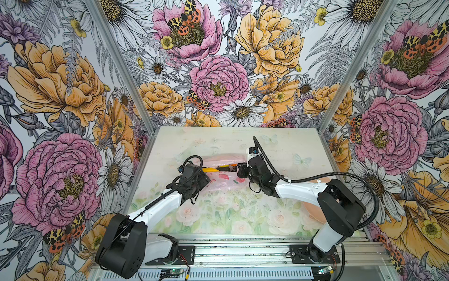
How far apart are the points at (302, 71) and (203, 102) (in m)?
0.591
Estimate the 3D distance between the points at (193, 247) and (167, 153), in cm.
56.1
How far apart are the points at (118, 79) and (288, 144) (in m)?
1.043
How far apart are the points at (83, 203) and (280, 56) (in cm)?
109.1
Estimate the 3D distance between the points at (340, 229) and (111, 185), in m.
0.942
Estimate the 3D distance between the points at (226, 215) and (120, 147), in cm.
64.4
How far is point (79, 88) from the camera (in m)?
0.667
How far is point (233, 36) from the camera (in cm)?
83.8
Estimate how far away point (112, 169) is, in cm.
86.2
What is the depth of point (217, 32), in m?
0.825
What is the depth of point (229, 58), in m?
0.913
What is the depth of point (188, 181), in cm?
68.7
